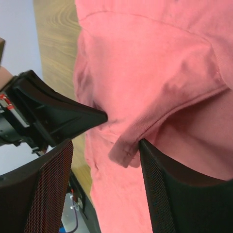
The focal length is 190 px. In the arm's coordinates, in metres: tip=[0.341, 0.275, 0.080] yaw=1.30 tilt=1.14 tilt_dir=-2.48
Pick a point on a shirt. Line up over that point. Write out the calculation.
Shirt: at (159, 63)
Going straight down, the gripper lands at: (122, 138)
Error right in the image ≈ -0.001 m
Error up in the image ≈ 0.058 m
Image right, in the arm's axes = (cos(yaw), sin(yaw)) = (cos(1.30), sin(1.30)) = (0.267, 0.964)
Image up, in the arm's axes = (-sin(yaw), cos(yaw)) = (-0.964, 0.267)
Move = error right × image right + error up × image up = -0.001 × (0.267, 0.964) + 0.058 × (-0.964, 0.267) = (-0.056, 0.015) m
Goal = tip + move = (0.341, 0.275) + (-0.056, 0.015) = (0.285, 0.290) m
Length of the move = √((-0.056)² + 0.015²) = 0.058 m
Lined up to begin with (within 0.02 m)? 0.058 ≥ 0.02, so no
